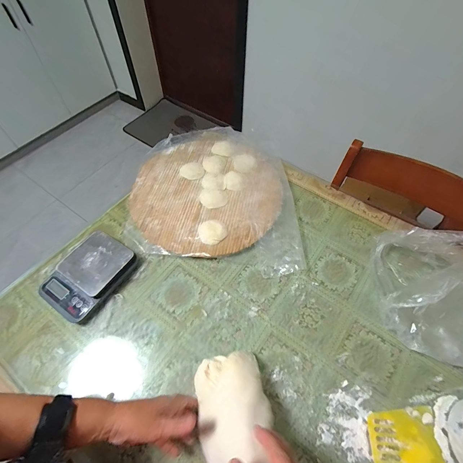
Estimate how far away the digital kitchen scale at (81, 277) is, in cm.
59.6
